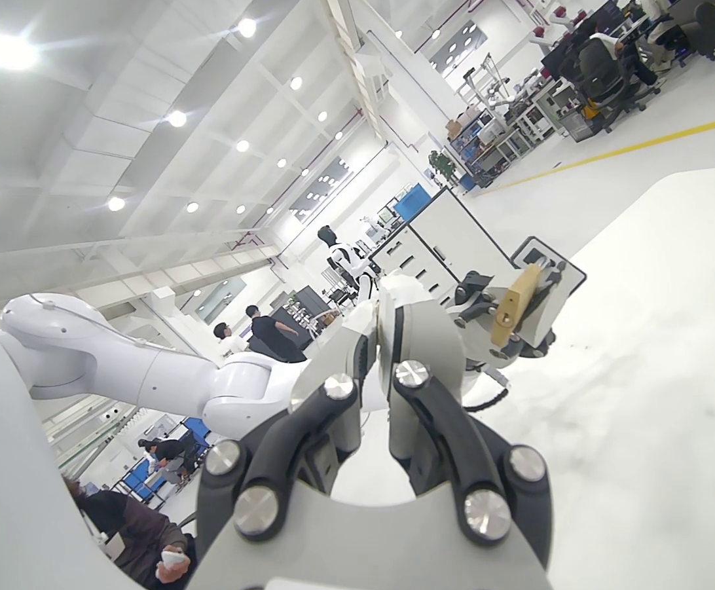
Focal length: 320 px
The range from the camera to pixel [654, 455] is 23.8cm.
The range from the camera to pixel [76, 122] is 292.6cm.
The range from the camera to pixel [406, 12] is 511.0cm.
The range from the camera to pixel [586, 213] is 227.8cm.
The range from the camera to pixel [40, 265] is 378.8cm.
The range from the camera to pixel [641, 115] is 291.1cm.
